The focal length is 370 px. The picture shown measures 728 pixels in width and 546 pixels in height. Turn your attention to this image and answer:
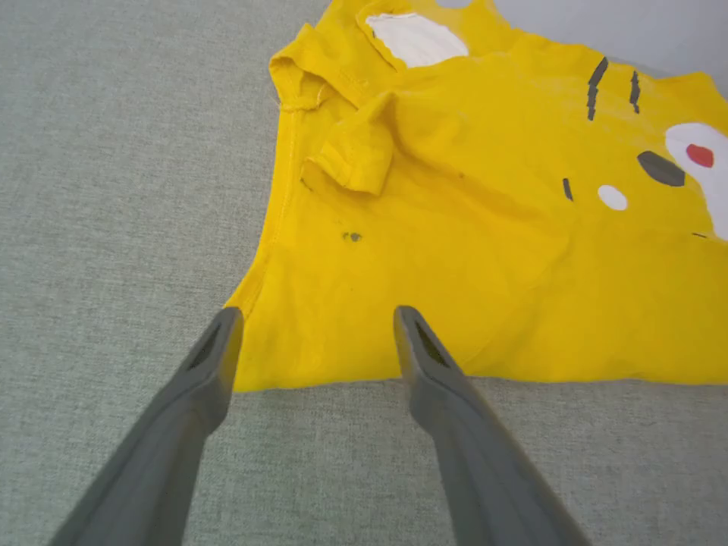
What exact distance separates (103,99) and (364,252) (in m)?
0.167

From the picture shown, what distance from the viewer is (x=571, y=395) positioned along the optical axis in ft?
0.554

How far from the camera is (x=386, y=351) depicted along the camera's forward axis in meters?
0.145

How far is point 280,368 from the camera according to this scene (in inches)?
5.46

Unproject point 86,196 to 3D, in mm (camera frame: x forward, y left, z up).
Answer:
(158, 127, 35)

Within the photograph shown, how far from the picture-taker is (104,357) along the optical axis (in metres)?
0.135

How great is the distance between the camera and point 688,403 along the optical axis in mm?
180

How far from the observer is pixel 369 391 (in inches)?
5.96

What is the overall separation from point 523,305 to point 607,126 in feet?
0.556

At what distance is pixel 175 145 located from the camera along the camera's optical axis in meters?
0.179

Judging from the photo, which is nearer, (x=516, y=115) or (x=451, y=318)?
(x=451, y=318)

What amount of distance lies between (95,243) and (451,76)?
8.79 inches

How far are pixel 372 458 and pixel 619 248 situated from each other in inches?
6.30

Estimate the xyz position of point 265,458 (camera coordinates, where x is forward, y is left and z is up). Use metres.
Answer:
(0.136, 0.036, -0.068)

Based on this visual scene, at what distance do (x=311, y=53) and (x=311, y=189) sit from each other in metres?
0.096

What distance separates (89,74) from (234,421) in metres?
0.208

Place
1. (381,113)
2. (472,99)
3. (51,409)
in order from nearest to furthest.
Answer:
(51,409), (381,113), (472,99)

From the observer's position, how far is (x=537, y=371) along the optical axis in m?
0.161

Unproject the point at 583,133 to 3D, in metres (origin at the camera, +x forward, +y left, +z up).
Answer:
(0.241, -0.138, 0.088)

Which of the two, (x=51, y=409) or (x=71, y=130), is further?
(x=71, y=130)

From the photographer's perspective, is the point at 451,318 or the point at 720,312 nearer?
the point at 451,318

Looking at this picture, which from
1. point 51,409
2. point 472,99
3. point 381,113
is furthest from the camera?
point 472,99

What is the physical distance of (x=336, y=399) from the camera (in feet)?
0.485
